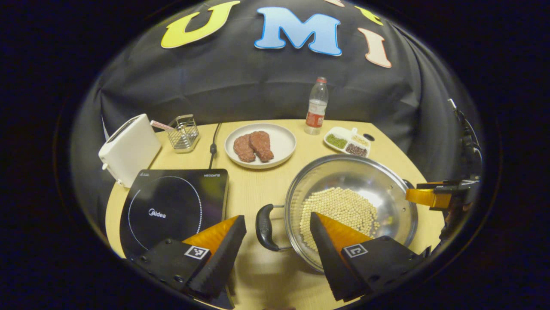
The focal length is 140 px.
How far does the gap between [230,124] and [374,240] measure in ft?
1.975

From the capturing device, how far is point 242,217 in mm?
143

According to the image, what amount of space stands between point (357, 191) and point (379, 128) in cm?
63.9

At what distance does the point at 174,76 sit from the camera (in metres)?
0.344

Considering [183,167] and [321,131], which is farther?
[321,131]

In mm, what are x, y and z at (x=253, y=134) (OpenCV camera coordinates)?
(-67, -82, 426)

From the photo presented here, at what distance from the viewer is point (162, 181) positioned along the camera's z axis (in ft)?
0.782

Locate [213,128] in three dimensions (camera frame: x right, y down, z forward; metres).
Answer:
(-0.258, -0.133, 0.525)

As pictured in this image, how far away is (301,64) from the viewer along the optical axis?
0.417 meters

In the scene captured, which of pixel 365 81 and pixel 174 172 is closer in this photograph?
pixel 174 172

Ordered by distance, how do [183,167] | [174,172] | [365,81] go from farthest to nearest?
[365,81] → [183,167] → [174,172]

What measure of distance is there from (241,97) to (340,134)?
41.8cm

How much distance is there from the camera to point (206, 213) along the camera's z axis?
0.661ft

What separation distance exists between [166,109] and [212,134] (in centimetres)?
28.4

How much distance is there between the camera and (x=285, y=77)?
45.7cm

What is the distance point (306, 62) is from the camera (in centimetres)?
41.0

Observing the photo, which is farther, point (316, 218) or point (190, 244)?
point (316, 218)

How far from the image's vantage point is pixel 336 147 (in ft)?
1.349

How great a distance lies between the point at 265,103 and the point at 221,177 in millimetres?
405

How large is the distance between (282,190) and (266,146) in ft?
0.522

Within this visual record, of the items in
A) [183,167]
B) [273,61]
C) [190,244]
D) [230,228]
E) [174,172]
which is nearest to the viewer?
[190,244]

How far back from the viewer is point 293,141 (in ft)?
1.371

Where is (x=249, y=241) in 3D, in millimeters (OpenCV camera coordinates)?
(-49, 183, 213)
